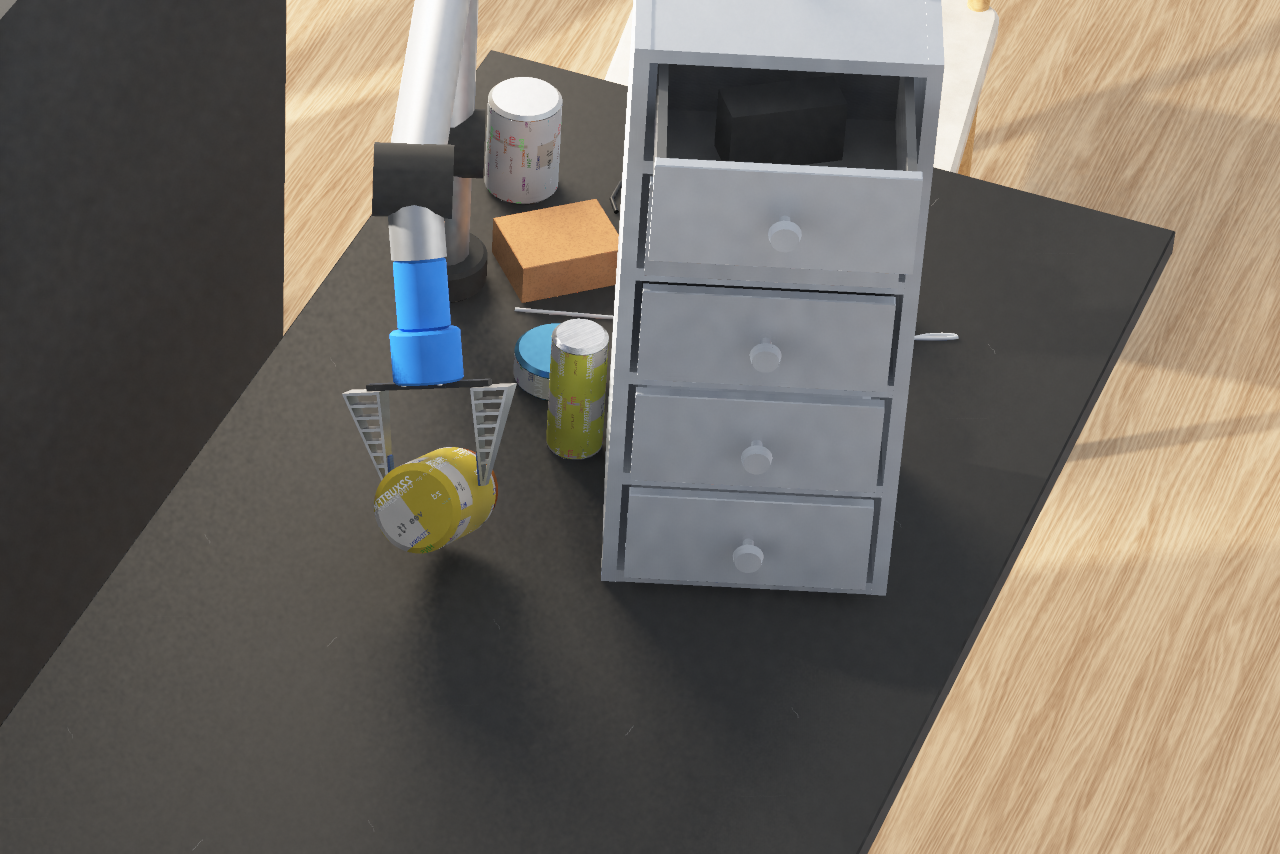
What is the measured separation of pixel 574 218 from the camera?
496.4 centimetres

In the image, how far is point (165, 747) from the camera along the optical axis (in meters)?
4.409

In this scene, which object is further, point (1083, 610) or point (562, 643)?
point (1083, 610)

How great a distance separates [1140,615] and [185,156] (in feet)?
4.824

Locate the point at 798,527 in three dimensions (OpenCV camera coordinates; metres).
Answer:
(0.143, 0.091, 4.552)

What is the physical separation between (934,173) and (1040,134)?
1699 millimetres

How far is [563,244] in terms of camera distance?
4.931 m

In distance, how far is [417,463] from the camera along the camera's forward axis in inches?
177.51

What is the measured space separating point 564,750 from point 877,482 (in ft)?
1.246

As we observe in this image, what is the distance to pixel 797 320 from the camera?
14.443 ft

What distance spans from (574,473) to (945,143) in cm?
138.4

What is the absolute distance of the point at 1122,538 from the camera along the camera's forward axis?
6.158 m

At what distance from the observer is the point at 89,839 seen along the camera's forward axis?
4.315 meters

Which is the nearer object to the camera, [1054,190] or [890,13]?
[890,13]

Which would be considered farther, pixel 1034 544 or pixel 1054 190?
pixel 1054 190

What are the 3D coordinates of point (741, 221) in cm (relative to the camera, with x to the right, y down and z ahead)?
(8.4, -17.0, 417.2)

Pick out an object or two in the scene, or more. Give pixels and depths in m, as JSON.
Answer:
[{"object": "can", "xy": [577, 389], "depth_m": 4.684}]

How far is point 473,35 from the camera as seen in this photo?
4803 millimetres
